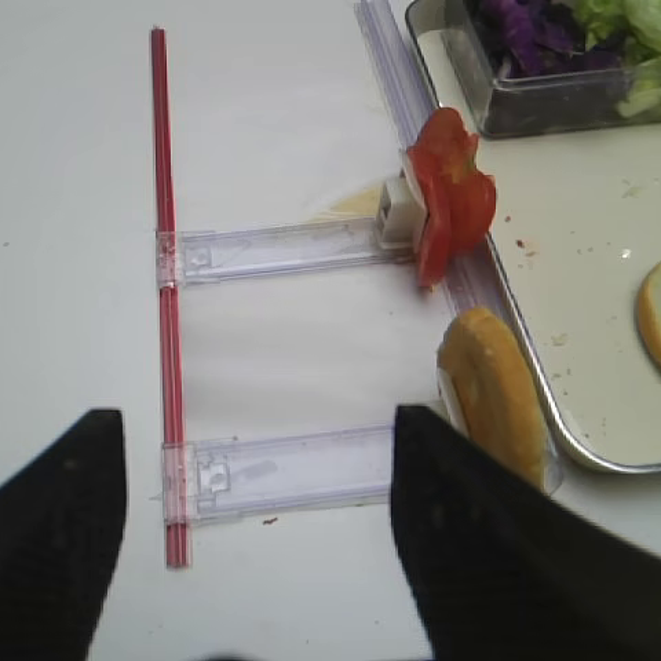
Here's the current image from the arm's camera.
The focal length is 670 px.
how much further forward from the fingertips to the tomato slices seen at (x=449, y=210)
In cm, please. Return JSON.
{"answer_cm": 24.7}
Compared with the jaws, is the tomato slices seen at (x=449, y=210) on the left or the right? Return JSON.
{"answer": "right"}
